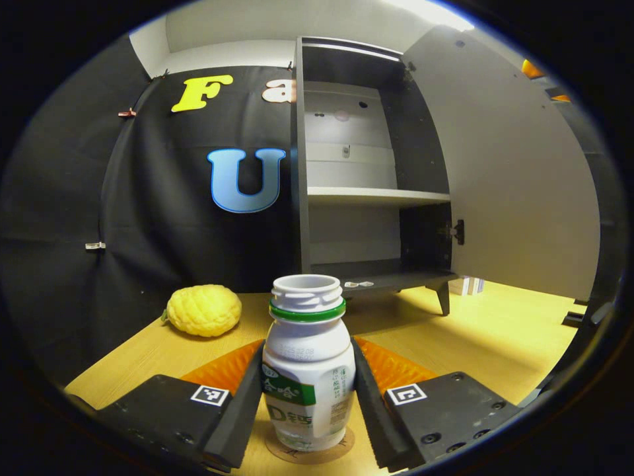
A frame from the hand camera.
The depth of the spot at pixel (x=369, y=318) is 0.476m.
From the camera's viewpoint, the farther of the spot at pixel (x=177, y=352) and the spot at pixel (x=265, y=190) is the spot at pixel (x=265, y=190).
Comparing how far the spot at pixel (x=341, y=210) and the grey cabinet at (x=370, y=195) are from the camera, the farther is the spot at pixel (x=341, y=210).
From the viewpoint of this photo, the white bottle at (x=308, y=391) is 0.078m away.
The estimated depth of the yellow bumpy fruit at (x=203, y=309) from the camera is 0.355m.
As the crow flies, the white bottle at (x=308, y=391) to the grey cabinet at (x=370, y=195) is 0.340m.
